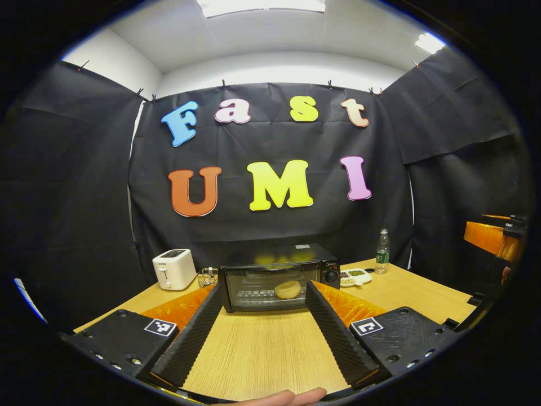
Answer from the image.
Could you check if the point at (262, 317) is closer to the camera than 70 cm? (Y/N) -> Y
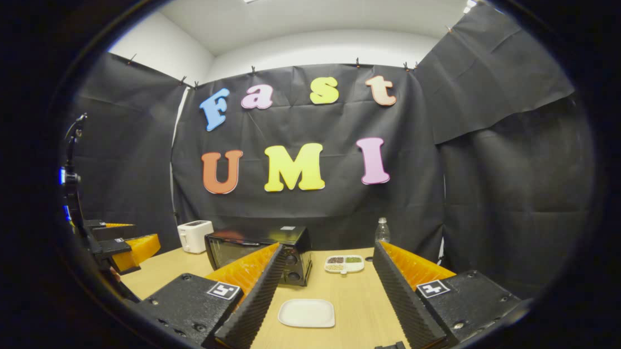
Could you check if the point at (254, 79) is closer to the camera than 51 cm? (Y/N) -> N
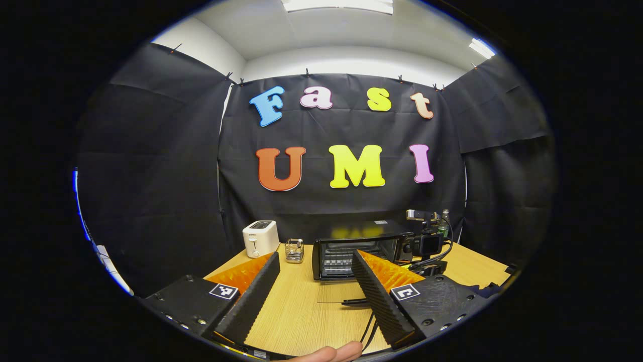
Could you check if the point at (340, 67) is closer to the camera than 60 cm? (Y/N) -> N
